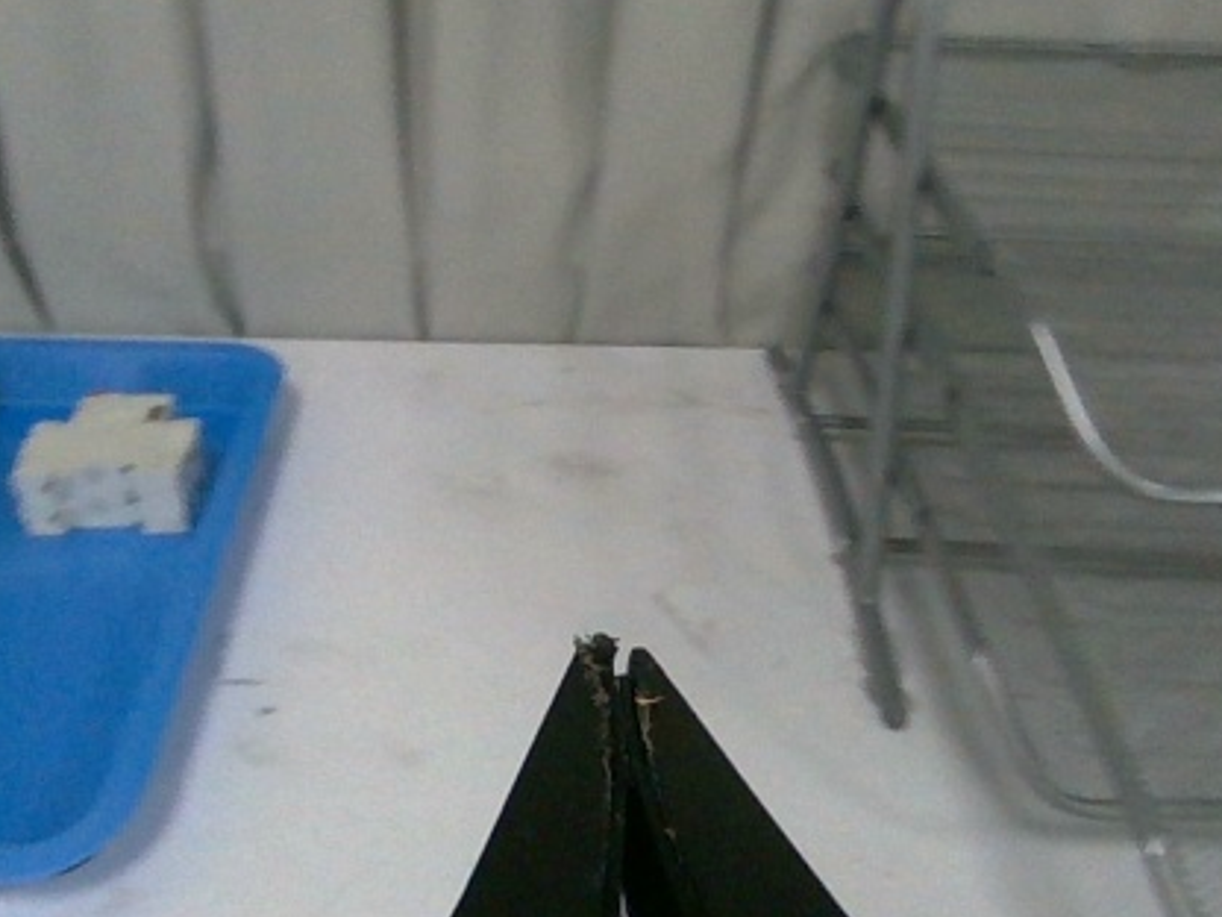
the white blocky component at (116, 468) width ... 0.084 m
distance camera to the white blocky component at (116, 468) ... 0.539 m
